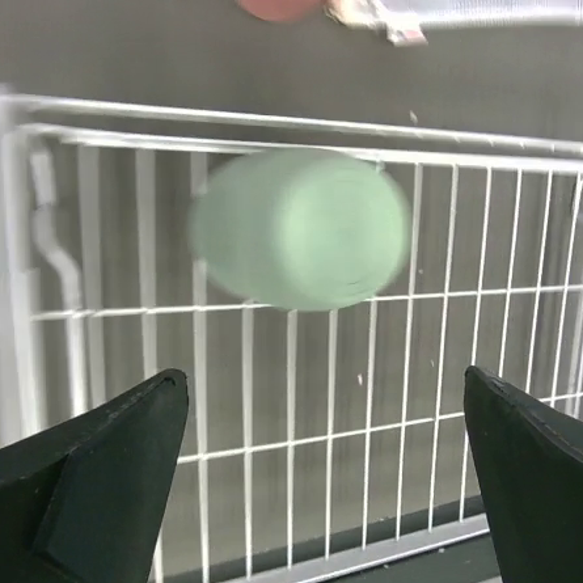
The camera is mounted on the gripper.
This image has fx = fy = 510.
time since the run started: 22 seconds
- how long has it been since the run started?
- it's been 22 seconds since the run started.
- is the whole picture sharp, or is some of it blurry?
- some of it has motion blur
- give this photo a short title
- gripper over a white wire rack
- I want to know the distance between the gripper fingertips and the point at (301, 229).
- 54 millimetres
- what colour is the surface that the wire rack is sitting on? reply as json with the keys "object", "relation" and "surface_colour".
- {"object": "wire rack", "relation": "on", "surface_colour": "grey"}
